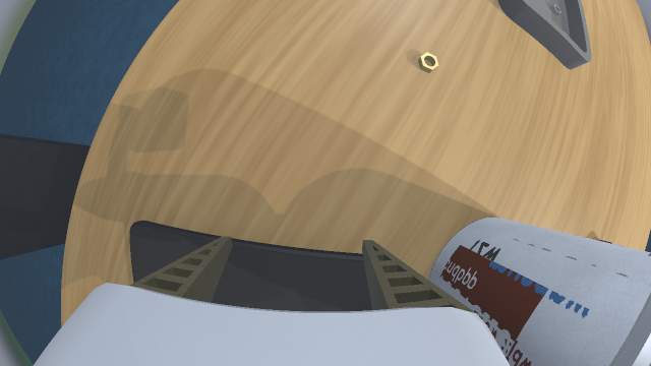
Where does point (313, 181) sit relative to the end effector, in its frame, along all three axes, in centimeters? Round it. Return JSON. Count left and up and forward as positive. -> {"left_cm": -1, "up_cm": 2, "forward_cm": 3}
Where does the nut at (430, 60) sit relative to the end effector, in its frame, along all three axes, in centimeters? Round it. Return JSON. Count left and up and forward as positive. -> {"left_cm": -7, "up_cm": 8, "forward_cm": 5}
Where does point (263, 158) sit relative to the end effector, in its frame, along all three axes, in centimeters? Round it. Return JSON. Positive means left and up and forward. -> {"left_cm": 2, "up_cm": 3, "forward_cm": 3}
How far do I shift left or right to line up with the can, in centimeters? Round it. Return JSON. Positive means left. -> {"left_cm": -7}
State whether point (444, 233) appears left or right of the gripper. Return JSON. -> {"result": "right"}
